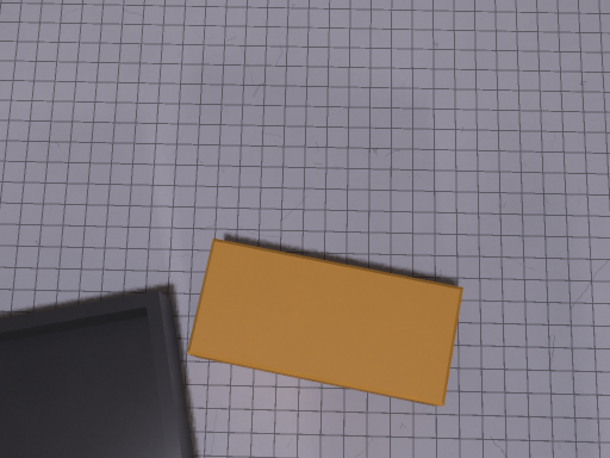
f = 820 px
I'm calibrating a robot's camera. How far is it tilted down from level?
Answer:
78°.
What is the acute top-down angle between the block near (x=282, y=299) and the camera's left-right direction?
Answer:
11°.
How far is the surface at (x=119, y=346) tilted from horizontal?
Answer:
0°.
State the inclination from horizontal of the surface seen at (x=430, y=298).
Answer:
0°.
